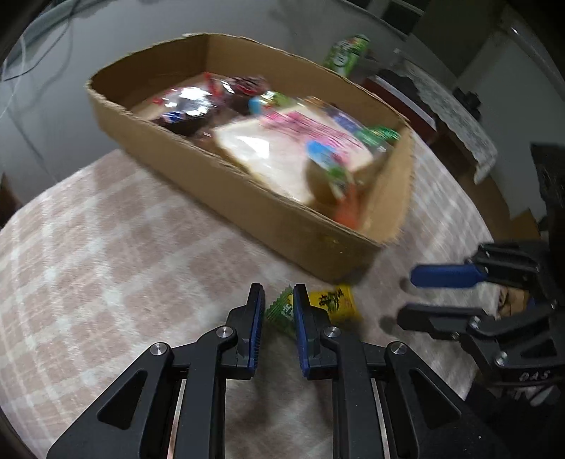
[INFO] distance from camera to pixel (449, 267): 11.5cm
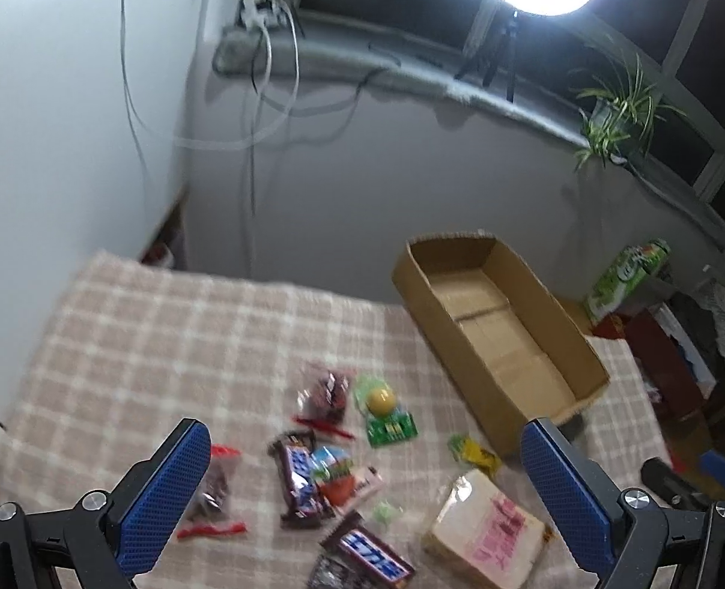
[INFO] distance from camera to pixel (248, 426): 29.1cm
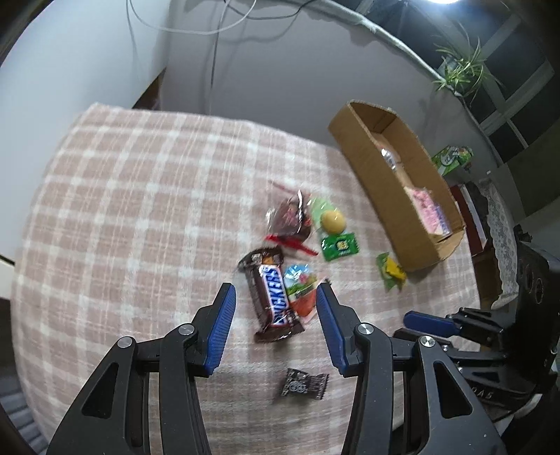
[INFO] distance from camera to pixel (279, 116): 65.2cm
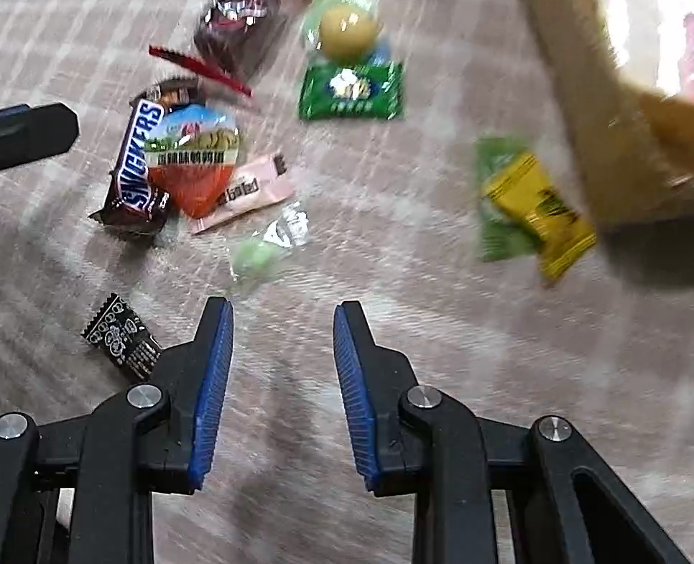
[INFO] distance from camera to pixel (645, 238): 15.3cm
